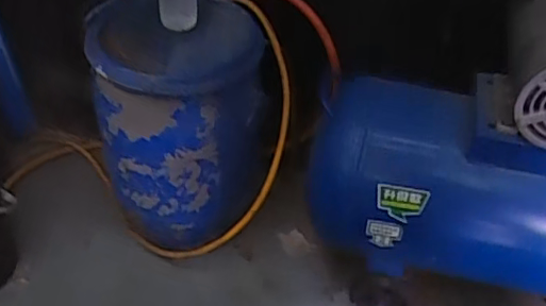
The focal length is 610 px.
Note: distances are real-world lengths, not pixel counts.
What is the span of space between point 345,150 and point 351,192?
0.154m

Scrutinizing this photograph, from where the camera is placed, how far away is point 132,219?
1.670 m

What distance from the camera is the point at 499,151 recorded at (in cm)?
116.1

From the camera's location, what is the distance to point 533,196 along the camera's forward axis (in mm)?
1222

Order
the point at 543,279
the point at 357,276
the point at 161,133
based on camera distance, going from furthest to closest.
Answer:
the point at 357,276, the point at 161,133, the point at 543,279

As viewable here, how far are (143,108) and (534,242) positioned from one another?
866 millimetres

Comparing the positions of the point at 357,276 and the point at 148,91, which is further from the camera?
the point at 357,276

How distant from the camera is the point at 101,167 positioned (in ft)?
6.139

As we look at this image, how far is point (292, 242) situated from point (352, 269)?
19.8 cm

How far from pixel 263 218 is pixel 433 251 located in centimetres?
52.6

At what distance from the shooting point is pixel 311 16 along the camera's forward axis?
1.790 meters

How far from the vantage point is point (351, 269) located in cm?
153.5

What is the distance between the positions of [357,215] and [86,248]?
715 millimetres

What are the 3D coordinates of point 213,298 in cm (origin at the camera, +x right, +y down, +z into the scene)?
(-15.1, 36.7, 153.8)

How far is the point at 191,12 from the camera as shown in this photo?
150.1 centimetres

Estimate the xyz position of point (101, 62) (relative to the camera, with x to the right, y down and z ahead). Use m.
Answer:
(-0.373, -0.198, 1.340)

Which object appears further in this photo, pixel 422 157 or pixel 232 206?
pixel 232 206

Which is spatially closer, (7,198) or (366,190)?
(366,190)

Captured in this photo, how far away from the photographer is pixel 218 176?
4.805ft

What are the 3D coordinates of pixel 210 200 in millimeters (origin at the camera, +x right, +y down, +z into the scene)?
(-155, 117, 1512)

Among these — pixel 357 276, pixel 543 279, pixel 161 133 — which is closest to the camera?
pixel 543 279

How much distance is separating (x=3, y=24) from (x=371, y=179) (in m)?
1.335

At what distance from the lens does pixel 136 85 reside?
4.265 ft
